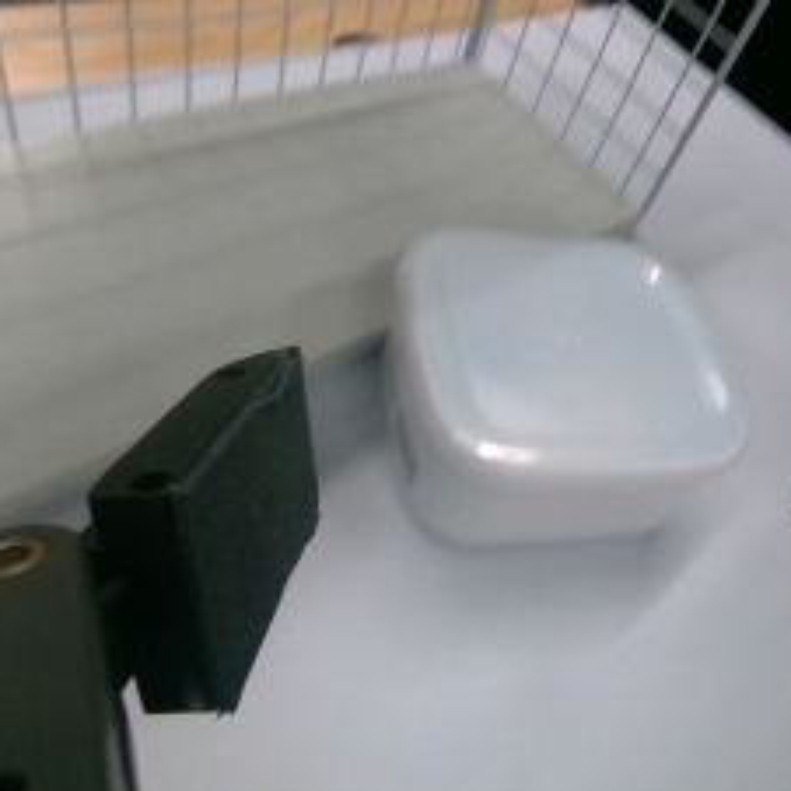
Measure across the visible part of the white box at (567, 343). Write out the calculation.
Physical size: about 11.9 cm
Endpoints: (567, 239), (567, 537)
Size in the image = 537 - 239 = 298 px
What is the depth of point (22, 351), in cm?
25.5
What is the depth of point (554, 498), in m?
0.251
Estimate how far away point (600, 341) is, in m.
0.281
